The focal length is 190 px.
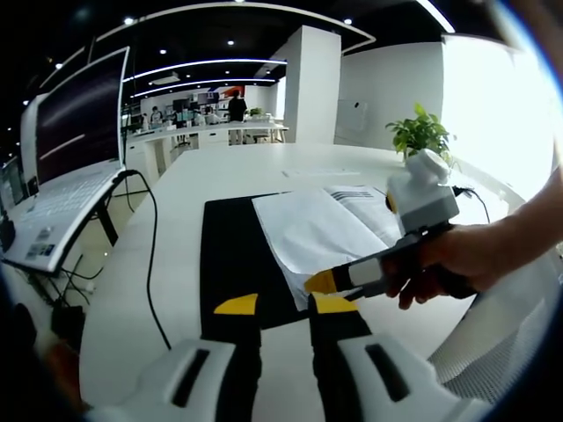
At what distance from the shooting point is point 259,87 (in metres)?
5.738

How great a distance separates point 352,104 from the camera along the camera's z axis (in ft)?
9.684

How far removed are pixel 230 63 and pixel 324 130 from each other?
172.43 inches

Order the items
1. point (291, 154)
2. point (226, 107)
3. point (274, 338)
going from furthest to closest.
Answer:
point (226, 107) > point (291, 154) > point (274, 338)

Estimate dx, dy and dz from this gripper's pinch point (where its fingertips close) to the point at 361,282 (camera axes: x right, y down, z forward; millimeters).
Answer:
(69, 8, 37)

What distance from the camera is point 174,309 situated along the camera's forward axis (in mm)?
177

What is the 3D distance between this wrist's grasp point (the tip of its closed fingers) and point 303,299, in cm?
10.7

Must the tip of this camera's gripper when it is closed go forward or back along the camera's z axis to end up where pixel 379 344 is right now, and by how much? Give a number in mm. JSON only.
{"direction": "back", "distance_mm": 65}

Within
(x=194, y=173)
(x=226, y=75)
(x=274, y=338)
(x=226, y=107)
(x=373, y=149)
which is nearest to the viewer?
(x=274, y=338)

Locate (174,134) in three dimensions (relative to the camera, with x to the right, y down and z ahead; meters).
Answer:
(-1.444, -1.006, 2.000)

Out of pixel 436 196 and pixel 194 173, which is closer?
pixel 436 196

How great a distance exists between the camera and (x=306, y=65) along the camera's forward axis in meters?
2.215

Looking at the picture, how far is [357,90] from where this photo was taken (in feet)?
9.316

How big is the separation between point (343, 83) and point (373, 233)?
4095 millimetres

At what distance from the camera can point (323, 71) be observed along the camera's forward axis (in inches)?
91.53

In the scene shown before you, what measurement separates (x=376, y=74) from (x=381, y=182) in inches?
125.26

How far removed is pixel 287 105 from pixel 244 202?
3.056m

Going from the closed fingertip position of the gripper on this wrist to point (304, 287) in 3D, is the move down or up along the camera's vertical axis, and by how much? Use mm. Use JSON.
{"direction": "down", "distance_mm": 34}

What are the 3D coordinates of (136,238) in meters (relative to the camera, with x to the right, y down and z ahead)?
(-0.291, 0.055, 0.280)

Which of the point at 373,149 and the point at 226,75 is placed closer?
the point at 373,149

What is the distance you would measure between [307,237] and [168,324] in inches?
9.91

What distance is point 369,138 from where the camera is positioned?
2.877 metres

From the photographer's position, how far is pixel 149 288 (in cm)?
19.4

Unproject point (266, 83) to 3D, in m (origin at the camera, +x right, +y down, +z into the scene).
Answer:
(-0.661, -4.759, 5.757)

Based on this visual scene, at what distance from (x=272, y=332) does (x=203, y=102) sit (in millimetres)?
5309

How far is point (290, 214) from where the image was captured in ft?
1.239

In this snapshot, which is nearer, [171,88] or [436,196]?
[436,196]
